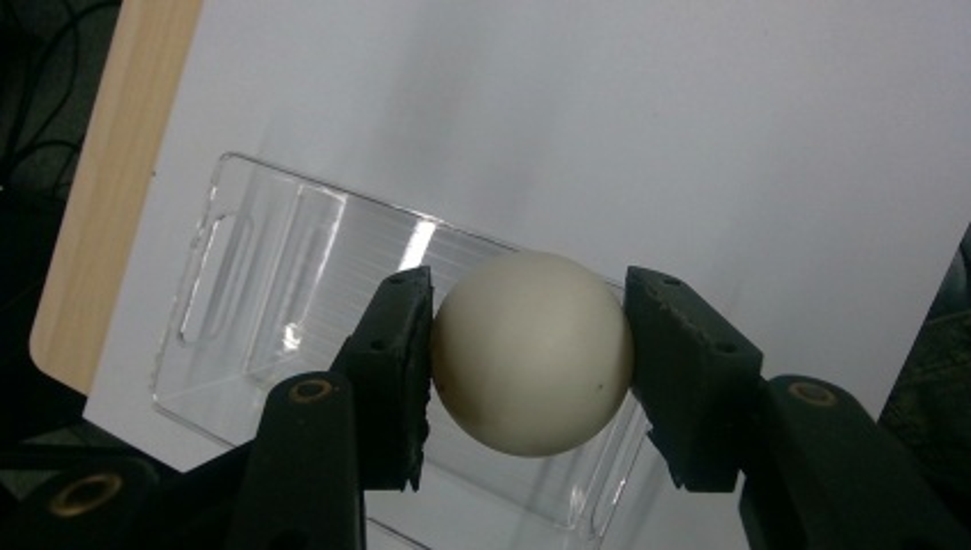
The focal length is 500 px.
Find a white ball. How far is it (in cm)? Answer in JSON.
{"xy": [530, 333], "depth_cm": 7.8}
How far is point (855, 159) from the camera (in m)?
0.275
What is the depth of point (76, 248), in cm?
43.5
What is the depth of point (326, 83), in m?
0.349
